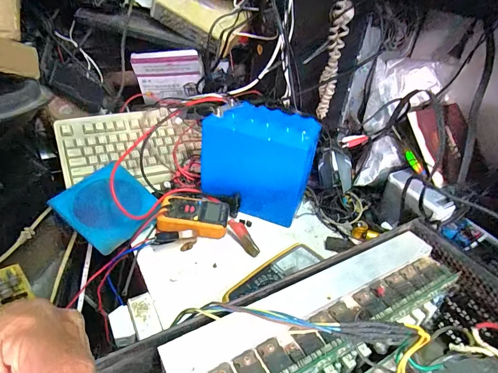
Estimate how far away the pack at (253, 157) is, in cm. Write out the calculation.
Endpoints: (201, 143), (311, 170)
Physical size ≈ 20.3 cm
Size in the image = √((311 − 201)² + (170 − 143)²) = 113 px
Focal length ≈ 330 px
Distance = focal length × physical size ÷ size in the image = 330 × 20.3 ÷ 113 = 59.3 cm
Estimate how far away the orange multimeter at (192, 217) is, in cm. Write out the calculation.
Endpoints: (158, 211), (227, 221)
Physical size ≈ 11.7 cm
Size in the image = √((227 − 158)² + (221 − 211)²) = 70 px
Distance = focal length × physical size ÷ size in the image = 330 × 11.7 ÷ 70 = 55.2 cm
